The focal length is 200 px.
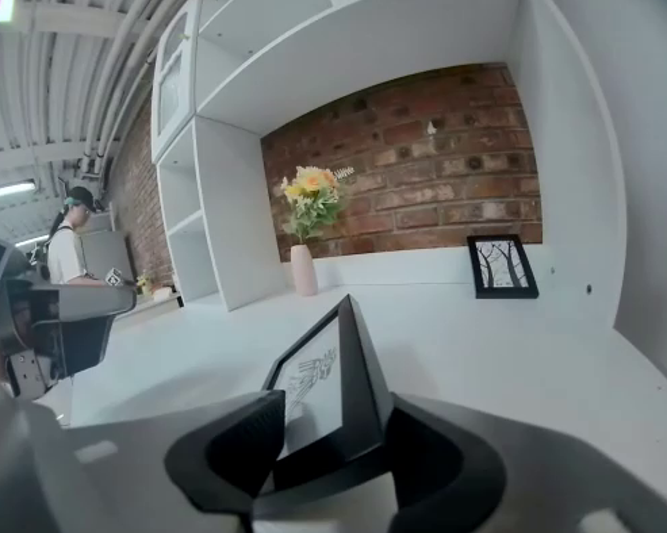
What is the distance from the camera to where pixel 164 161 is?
19.91 inches

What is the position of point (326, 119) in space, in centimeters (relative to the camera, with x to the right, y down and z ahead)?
(-1.8, -45.1, 56.5)

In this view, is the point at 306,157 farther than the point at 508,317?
Yes

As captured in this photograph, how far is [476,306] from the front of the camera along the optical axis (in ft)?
0.953

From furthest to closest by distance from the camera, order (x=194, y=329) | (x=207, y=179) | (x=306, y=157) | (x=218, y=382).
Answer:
(x=306, y=157), (x=207, y=179), (x=194, y=329), (x=218, y=382)

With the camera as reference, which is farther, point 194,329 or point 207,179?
point 207,179

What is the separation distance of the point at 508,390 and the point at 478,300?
0.713 feet

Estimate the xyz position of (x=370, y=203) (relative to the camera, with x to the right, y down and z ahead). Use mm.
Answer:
(103, -178, 566)

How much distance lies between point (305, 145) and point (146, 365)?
0.698 meters

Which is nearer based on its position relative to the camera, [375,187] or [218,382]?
[218,382]

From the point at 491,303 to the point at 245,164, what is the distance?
665mm

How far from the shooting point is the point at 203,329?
0.362 metres

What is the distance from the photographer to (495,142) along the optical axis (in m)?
0.391

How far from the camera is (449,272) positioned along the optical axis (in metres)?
0.423

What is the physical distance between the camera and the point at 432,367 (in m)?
0.176

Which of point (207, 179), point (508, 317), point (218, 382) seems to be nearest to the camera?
point (218, 382)

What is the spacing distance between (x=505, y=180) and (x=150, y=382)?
2.578ft

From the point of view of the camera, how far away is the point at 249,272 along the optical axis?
1.716ft

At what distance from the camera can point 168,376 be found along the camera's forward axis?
20.2 cm

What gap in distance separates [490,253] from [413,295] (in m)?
0.178

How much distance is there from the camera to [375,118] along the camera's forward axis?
506 mm

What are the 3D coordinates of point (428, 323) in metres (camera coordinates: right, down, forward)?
(0.134, 0.079, 0.265)

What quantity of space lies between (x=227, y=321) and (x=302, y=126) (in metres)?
0.623
